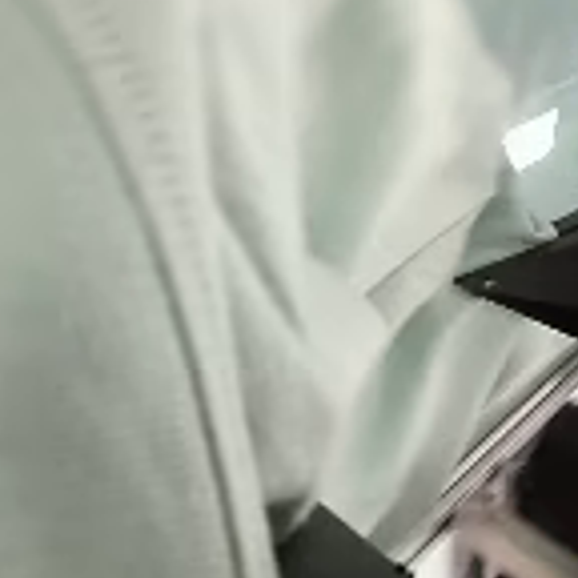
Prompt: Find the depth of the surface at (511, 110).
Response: Looking through the camera, the surface at (511, 110) is about 482 mm away.

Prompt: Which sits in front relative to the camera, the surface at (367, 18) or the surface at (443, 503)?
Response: Of the surface at (367, 18) and the surface at (443, 503), the lower depth value goes to the surface at (367, 18).

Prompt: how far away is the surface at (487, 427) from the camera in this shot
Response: In this image, the depth of the surface at (487, 427) is roughly 580 mm.

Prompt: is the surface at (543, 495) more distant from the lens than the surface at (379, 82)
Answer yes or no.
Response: Yes

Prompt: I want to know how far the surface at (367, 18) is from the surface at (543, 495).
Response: The distance separating the surface at (367, 18) and the surface at (543, 495) is roughly 401 mm.

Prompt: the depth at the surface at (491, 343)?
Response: From the lens, the surface at (491, 343) is about 543 mm away.

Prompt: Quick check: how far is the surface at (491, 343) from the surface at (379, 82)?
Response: A straight line from the surface at (491, 343) to the surface at (379, 82) would be 211 mm long.

